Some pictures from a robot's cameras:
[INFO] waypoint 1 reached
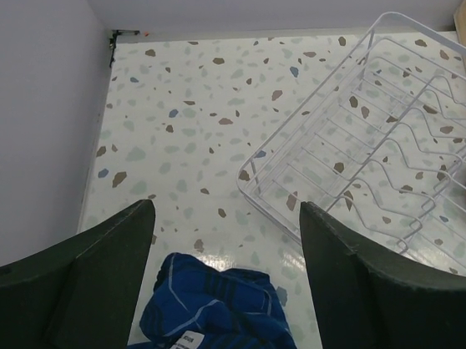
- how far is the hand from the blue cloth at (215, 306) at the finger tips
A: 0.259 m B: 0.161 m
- B
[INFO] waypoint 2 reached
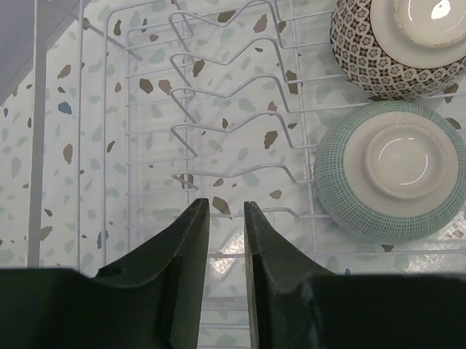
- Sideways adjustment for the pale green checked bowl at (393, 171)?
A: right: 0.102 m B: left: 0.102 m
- A
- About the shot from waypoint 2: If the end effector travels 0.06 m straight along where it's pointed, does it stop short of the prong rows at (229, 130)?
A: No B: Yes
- B
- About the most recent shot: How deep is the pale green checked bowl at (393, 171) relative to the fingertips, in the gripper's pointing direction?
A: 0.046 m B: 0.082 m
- A
